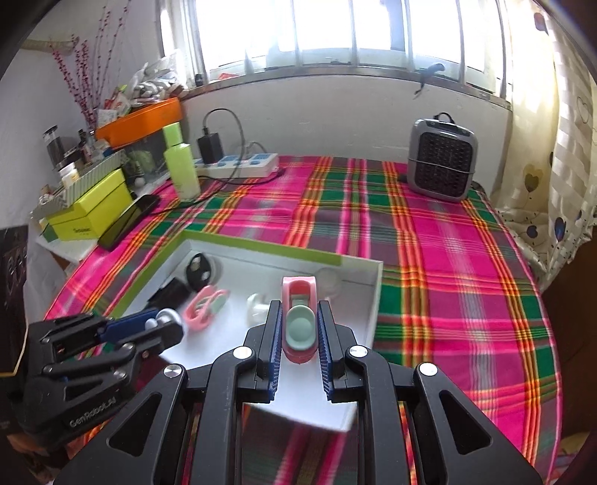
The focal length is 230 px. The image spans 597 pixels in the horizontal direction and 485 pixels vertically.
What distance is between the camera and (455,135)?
254 mm

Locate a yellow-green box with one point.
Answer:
(90, 209)

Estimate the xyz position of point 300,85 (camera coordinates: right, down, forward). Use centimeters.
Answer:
(0.9, -41.0, 46.4)

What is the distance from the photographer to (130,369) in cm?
8.9

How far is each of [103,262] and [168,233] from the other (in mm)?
143

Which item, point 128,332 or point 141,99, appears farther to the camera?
point 141,99

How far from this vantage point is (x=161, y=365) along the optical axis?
17.2cm

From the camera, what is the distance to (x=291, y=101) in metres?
0.50

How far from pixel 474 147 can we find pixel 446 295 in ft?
0.79

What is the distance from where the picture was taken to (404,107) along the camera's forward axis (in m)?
0.43

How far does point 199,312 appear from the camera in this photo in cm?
20.1

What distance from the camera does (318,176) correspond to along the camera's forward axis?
420mm

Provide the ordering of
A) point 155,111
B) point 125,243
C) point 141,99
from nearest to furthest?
1. point 125,243
2. point 141,99
3. point 155,111

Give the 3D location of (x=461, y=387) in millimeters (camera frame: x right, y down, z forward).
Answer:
(139, 115, 130)

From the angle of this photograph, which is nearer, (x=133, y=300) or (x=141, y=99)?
(x=133, y=300)

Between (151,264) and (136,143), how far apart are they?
458mm

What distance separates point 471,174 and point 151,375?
499 mm

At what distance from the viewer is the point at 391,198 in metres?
0.34
